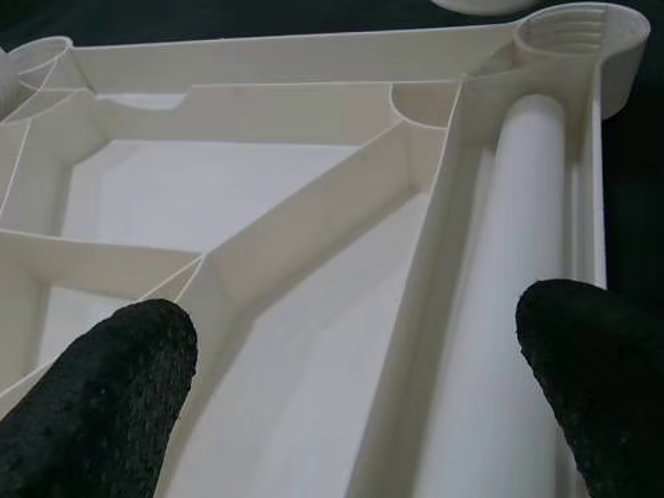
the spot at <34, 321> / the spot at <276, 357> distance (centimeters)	10.5
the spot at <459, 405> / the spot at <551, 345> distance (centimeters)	4.7
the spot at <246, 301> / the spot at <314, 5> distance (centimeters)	29.3
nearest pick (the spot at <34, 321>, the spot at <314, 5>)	spot at <34, 321>
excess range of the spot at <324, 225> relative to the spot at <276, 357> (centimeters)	2.9
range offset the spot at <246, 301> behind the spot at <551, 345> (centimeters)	10.9
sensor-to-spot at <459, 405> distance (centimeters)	13.0
